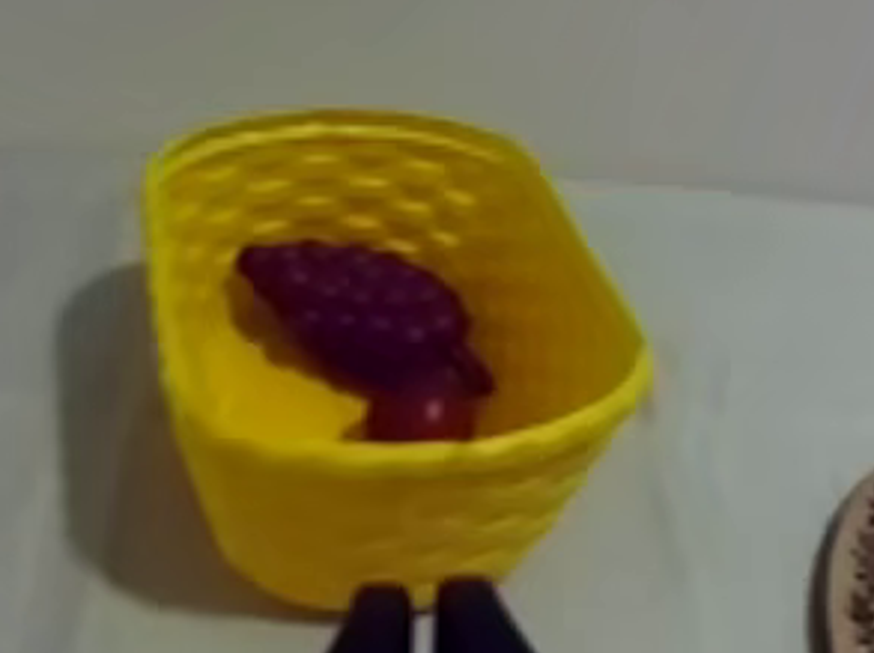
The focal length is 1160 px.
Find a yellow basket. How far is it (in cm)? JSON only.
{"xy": [338, 511], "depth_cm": 40.0}
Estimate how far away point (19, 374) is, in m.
0.567
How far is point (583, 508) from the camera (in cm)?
52.0
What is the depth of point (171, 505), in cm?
50.7
